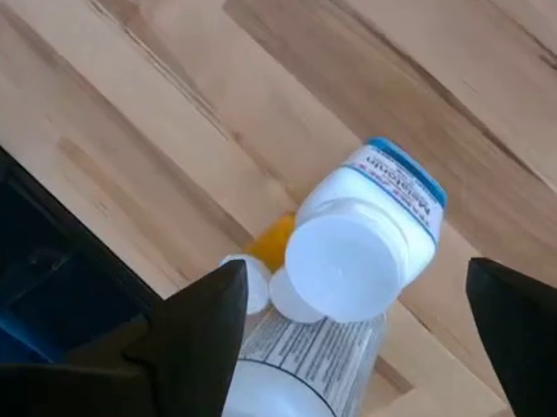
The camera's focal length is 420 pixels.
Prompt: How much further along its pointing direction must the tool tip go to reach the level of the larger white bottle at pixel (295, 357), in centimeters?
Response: 3.3 centimeters more.

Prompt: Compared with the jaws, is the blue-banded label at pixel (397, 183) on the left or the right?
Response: Right.

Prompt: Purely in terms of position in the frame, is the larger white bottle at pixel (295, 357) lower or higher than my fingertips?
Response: The larger white bottle at pixel (295, 357) is lower in the frame.

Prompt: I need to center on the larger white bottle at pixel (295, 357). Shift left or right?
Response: I'm going with left.

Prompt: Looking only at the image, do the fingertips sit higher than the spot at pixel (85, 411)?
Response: Yes.

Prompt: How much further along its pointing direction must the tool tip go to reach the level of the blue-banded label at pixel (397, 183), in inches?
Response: The blue-banded label at pixel (397, 183): 1.3 inches.

